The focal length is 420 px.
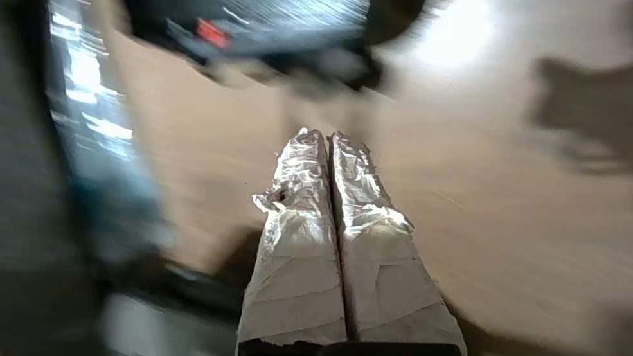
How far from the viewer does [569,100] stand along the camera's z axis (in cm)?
45.2

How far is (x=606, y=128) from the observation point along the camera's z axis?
17.62 inches

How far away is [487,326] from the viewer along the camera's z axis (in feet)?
1.945

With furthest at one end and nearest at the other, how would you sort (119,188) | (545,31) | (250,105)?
1. (119,188)
2. (250,105)
3. (545,31)

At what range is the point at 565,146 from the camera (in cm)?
46.9

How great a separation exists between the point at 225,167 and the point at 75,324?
0.431 metres

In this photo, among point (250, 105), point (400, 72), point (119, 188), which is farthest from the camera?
point (119, 188)

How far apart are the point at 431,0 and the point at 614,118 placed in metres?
0.226

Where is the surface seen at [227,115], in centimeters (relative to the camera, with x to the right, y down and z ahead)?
(-14.0, -9.7, 64.6)

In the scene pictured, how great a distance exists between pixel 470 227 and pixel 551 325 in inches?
6.44

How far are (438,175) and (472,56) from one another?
150 millimetres

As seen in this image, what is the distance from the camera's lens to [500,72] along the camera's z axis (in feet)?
1.540

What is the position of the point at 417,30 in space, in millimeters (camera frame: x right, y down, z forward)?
(117, -172, 488)

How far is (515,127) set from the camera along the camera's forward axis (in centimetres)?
48.3

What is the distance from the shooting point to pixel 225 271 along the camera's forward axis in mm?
776

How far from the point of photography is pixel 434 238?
0.574m

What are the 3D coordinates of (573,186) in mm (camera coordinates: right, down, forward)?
(286, 9, 480)

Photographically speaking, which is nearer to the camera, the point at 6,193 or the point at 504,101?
the point at 504,101

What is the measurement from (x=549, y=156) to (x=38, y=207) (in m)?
0.777

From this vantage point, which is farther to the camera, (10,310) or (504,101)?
(10,310)

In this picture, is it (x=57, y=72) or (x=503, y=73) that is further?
(x=57, y=72)

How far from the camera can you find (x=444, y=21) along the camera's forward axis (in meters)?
0.473

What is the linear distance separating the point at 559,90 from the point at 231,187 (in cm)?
47.9
